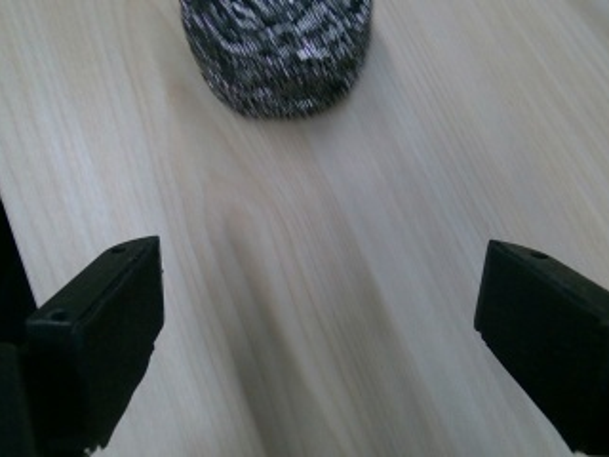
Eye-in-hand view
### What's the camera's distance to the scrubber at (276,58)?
approximately 11.4 centimetres

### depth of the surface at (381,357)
approximately 13.8 centimetres

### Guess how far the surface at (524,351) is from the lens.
approximately 8.2 centimetres

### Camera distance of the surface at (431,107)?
approximately 15.4 centimetres

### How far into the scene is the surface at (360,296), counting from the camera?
approximately 14.1 centimetres

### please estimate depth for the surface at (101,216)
approximately 13.8 centimetres

